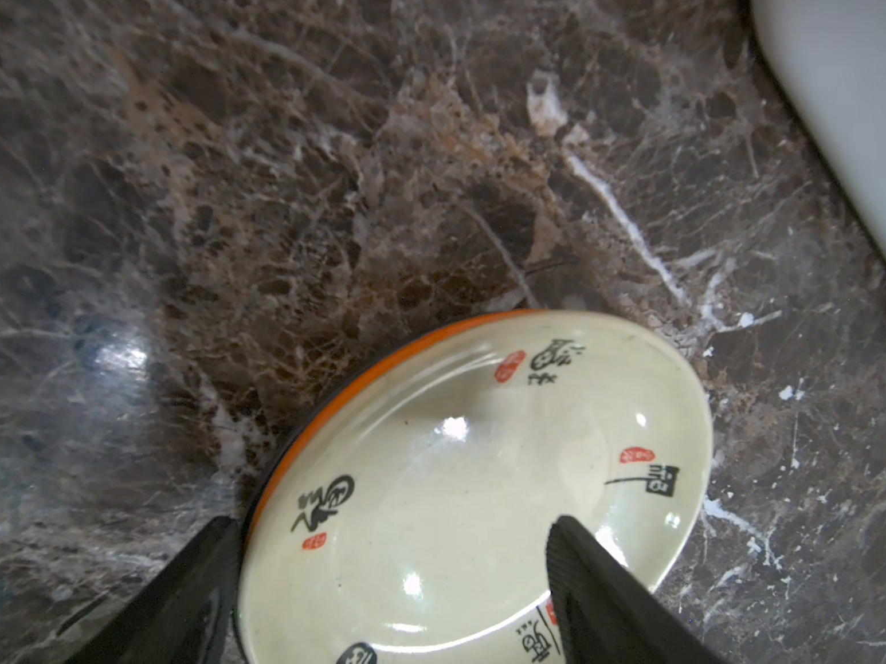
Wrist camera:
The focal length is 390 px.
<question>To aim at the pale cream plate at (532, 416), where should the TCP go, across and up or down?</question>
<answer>right by 4.5 centimeters, up by 0.9 centimeters</answer>
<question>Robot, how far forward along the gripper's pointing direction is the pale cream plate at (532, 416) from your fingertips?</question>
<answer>~3.3 centimeters</answer>
